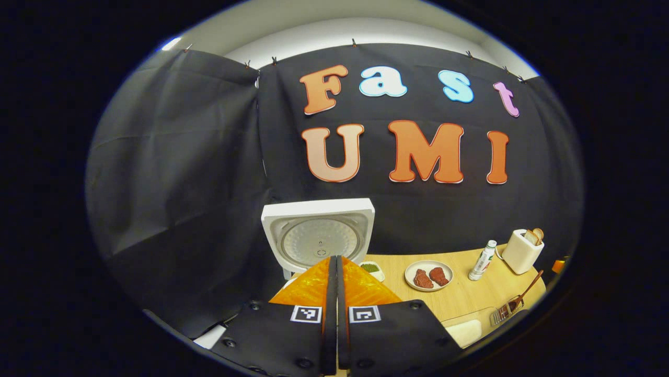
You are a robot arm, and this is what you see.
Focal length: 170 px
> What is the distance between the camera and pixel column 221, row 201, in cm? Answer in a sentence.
Measured from the camera, pixel column 221, row 201 is 65.9 cm away.
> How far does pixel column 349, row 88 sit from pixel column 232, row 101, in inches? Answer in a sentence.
The estimated distance from pixel column 349, row 88 to pixel column 232, row 101 is 25.9 in.
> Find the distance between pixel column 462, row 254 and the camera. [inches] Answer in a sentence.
Pixel column 462, row 254 has a depth from the camera of 23.0 in.
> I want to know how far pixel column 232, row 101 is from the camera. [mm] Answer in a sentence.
From the viewpoint of this photo, pixel column 232, row 101 is 694 mm away.
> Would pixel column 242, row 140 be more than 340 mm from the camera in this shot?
Yep.
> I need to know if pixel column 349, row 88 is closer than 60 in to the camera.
Yep.
